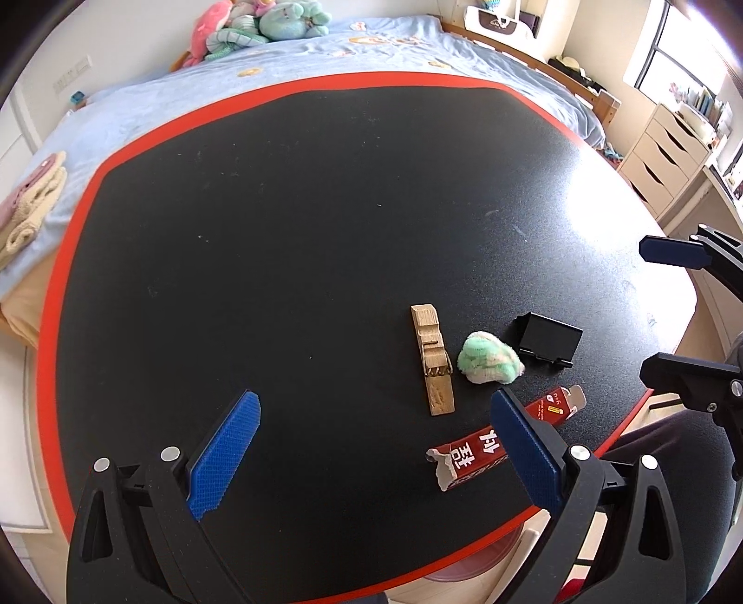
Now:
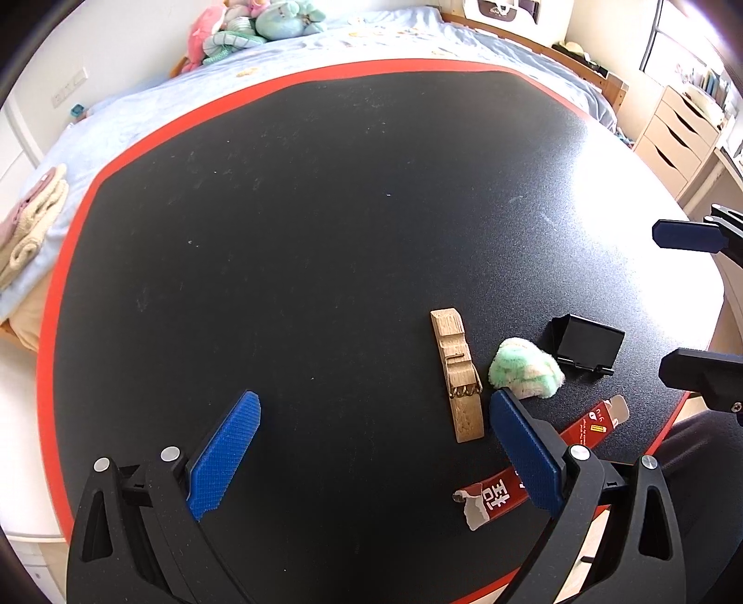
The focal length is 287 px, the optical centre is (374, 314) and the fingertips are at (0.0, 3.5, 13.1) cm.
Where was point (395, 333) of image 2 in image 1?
[380, 323]
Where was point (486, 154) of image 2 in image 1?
[469, 171]
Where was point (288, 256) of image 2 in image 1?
[290, 256]
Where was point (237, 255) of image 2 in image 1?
[243, 253]
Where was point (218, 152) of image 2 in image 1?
[224, 153]
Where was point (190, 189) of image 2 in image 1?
[198, 189]
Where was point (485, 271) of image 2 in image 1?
[460, 274]
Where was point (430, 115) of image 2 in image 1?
[422, 131]
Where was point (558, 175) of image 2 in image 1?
[534, 191]
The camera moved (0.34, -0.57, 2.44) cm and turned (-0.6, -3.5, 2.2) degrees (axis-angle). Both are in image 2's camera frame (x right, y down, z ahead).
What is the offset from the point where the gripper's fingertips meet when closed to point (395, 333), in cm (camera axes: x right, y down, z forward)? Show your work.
Same point in image 1: (380, 323)
Lens distortion: small
Without the rotation = (380, 323) rotated by (0.6, 3.5, -2.2) degrees = (398, 319)
Parallax in y = 319 - 333 = -14 px
Pixels from centre = 319 - 314 = 5 px
Depth = (focal length * move down - pixels from centre * move ahead) / parallax = (287 * (-0.57) - 5 * 2.44) / (-14) = (-163.59 - 12.2) / (-14) = -175.79 / (-14) = 12.6 cm
Right of the camera = (x - centre x) * depth / focal length = (395 - 374) * 12.6 / 287 = 0.9 cm
Down from the camera = (y - centre y) * depth / focal length = (333 - 314) * 12.6 / 287 = 0.8 cm
Offset = (right, down, depth) - fingertips = (0.9, 0.8, 12.6) - (0.0, 3.5, 13.1) = (0.9, -2.7, -0.5) cm
Would closing now pinch that exact spot? no
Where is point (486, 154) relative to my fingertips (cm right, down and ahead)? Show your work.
Same point in image 1: (469, 171)
Lens distortion: too large to triangulate
Depth ~ 18.3 cm
Right of the camera ~ 8.6 cm
Down from the camera ~ -12.3 cm
Offset = (right, down, depth) - fingertips = (8.6, -12.3, 18.3) - (0.0, 3.5, 13.1) = (8.6, -15.8, 5.2) cm
Would closing now pinch that exact spot? no
